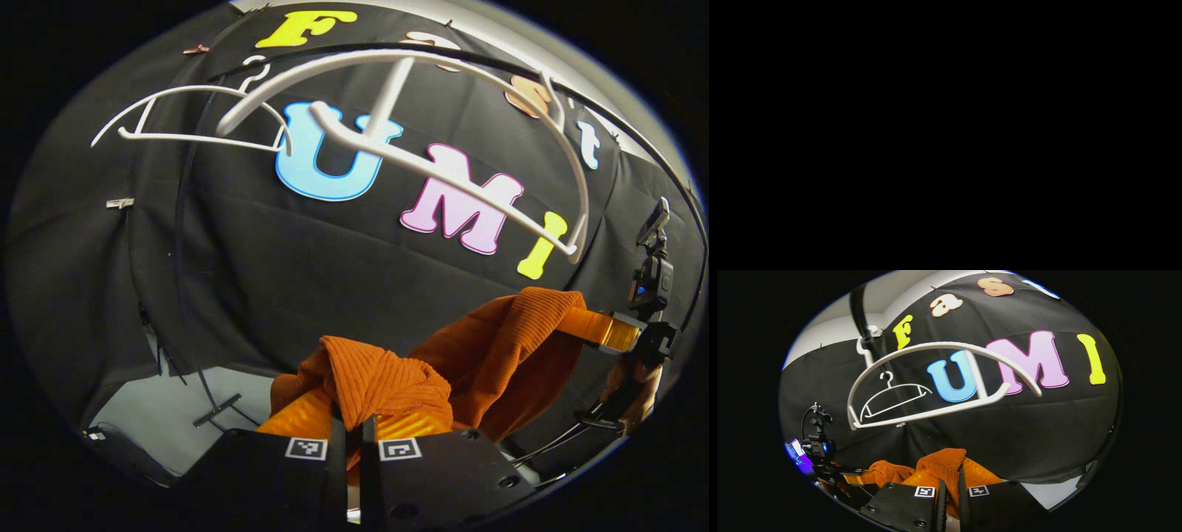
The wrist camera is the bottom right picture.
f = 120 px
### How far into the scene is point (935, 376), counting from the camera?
65.9 centimeters

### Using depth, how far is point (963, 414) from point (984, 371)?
29.0 centimeters

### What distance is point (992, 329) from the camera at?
38.8 centimeters

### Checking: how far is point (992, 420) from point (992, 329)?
50.5 centimeters

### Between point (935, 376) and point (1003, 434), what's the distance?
52.5 centimeters

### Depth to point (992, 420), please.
55.9 centimeters

